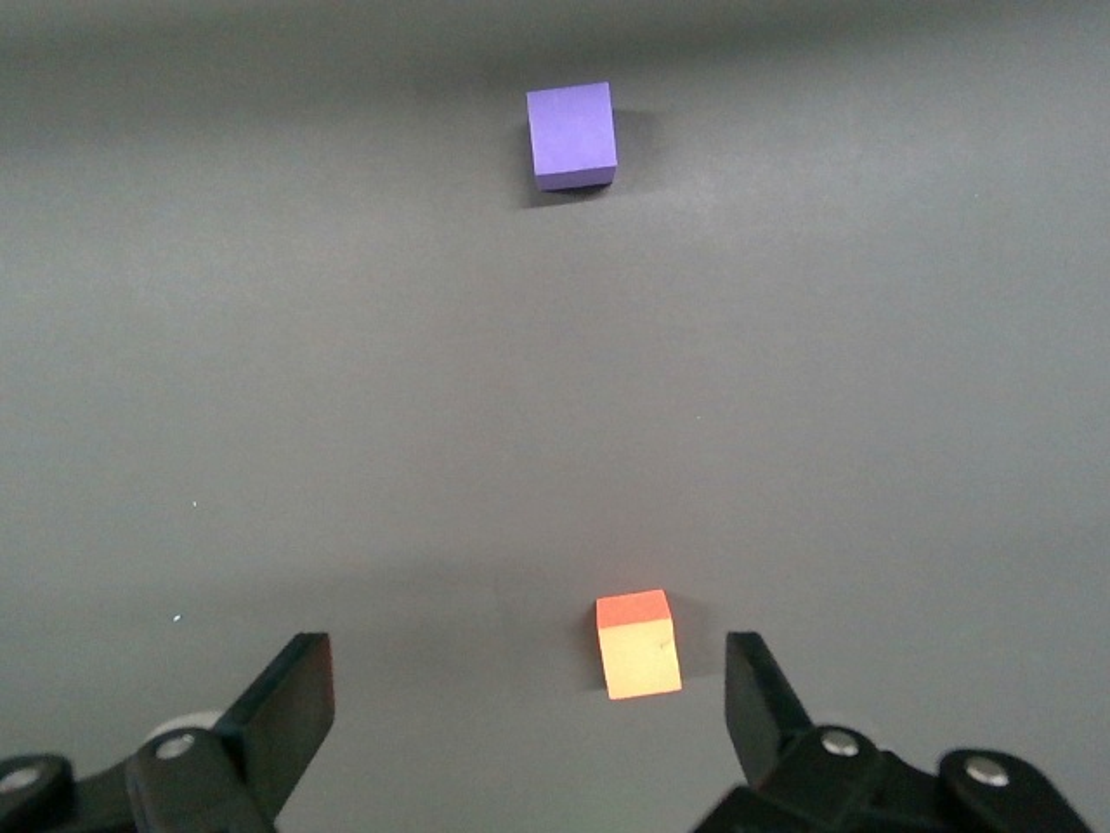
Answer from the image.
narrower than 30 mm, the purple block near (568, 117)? no
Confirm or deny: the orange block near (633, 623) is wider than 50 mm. yes
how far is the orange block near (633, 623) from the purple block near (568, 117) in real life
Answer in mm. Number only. 397
